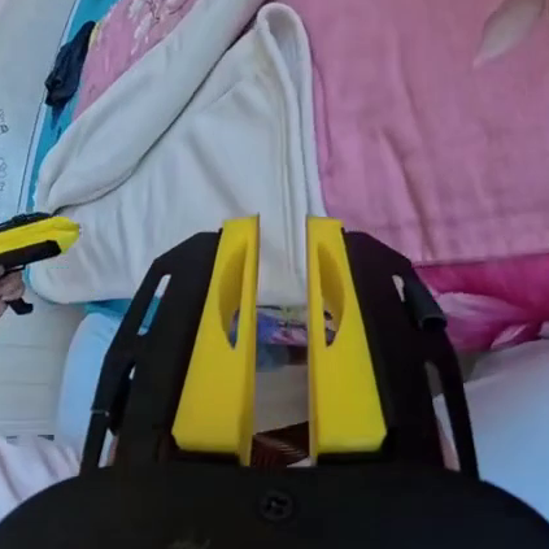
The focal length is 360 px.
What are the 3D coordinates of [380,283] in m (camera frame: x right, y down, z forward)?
(0.027, 0.003, 0.091)

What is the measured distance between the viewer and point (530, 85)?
5.01 inches

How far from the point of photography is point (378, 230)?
19.6cm

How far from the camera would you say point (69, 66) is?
86.9cm

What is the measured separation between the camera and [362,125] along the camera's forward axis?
0.194 meters

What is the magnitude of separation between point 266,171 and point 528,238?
0.170 metres

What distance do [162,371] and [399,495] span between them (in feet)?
0.165

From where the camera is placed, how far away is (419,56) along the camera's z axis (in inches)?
6.50

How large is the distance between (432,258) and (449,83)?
0.298 ft

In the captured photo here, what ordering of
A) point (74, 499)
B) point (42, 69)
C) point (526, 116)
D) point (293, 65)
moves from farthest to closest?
point (42, 69)
point (293, 65)
point (526, 116)
point (74, 499)

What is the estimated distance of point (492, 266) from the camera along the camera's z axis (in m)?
0.159

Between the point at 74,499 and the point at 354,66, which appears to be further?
the point at 354,66

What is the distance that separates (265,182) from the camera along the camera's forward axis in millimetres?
246

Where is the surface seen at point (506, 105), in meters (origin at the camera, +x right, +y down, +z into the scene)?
(0.110, -0.075, 0.137)

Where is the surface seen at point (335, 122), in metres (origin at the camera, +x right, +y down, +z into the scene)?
(0.038, -0.092, 0.209)

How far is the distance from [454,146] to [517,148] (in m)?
0.031

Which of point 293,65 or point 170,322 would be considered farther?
point 293,65

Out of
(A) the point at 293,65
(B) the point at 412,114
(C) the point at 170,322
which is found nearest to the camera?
(C) the point at 170,322

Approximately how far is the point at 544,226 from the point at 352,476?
14.6 cm

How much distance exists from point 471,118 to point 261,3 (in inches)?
9.25

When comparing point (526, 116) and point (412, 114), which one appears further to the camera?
point (412, 114)

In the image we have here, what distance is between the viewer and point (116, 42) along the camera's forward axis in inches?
23.94

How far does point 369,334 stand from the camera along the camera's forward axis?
0.081 meters
